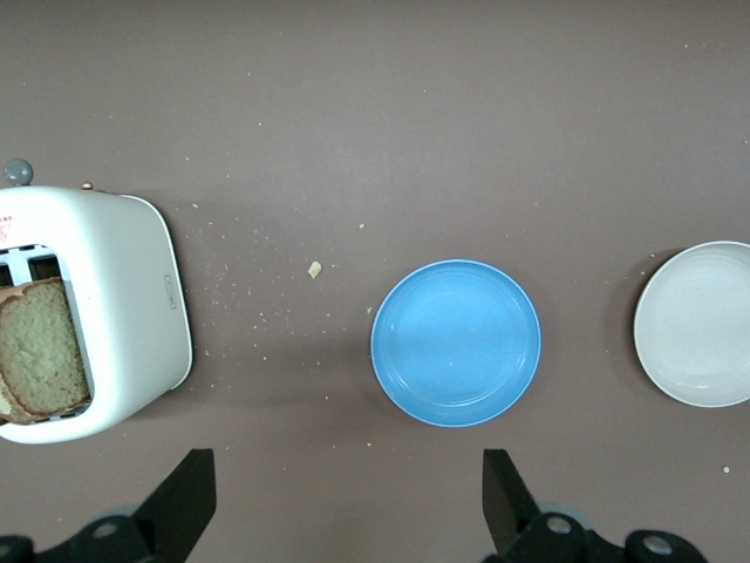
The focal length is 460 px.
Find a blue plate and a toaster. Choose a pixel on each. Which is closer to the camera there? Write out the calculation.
Blue plate: pixel (457, 334), depth ≈ 54.6 cm
Toaster: pixel (102, 241), depth ≈ 39.3 cm
Depths: 39.3 < 54.6
Answer: toaster
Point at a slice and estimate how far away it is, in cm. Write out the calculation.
Position in the image: (42, 375)
Opposite edges: (17, 286), (48, 417)
Apparent span = sqrt((48 - 17)^2 + (417 - 286)^2) = 135 px
Actual span ≈ 11.4 cm
Distance = focal length * actual span / apparent span = 460 * 11.4 / 135 = 38.8 cm
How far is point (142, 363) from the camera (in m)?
0.425
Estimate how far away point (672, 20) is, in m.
0.516
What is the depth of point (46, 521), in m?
0.568
